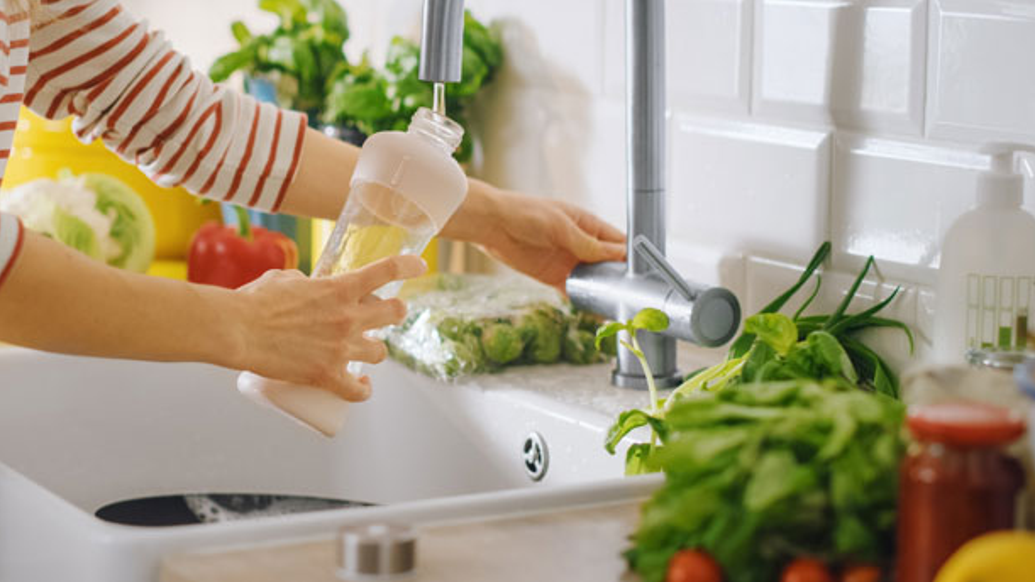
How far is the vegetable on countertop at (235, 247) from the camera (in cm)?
174.4
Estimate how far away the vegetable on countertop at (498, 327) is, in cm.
137.5
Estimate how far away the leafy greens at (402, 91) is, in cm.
163.5
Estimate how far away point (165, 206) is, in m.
1.972
